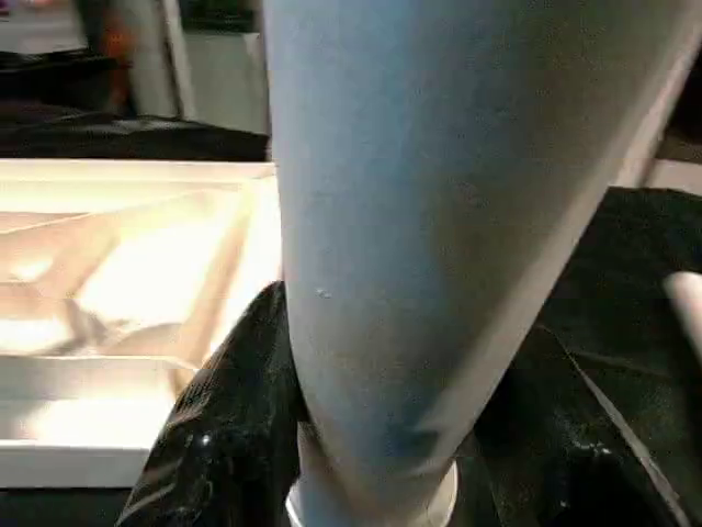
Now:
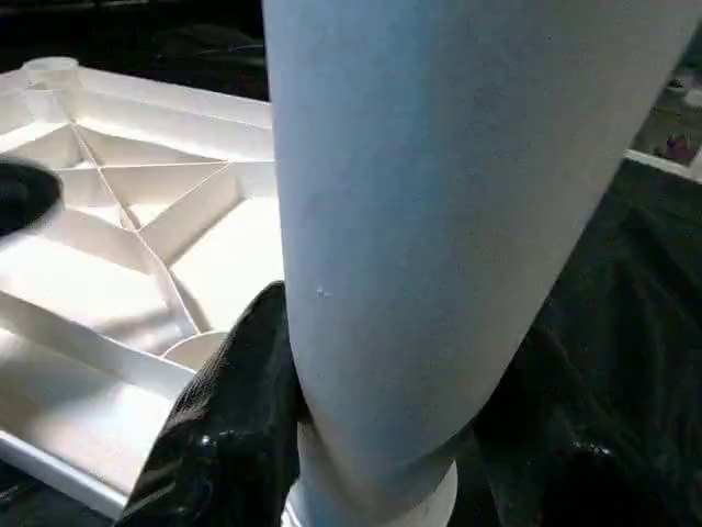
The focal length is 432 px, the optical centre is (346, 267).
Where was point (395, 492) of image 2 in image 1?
on the gripper
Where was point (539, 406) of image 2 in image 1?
on the gripper
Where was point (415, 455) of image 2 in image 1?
on the gripper
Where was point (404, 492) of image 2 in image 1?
on the gripper
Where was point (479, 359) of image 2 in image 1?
on the gripper
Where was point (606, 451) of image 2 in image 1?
on the gripper
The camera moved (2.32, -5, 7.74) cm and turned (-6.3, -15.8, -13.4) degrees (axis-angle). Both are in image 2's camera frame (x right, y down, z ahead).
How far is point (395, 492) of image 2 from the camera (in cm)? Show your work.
In image 1: it moves with the camera, so can't triangulate
Depth by eye: about 8.9 cm
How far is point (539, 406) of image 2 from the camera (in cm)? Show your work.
In image 1: it moves with the camera, so can't triangulate
Depth by eye: about 6.5 cm
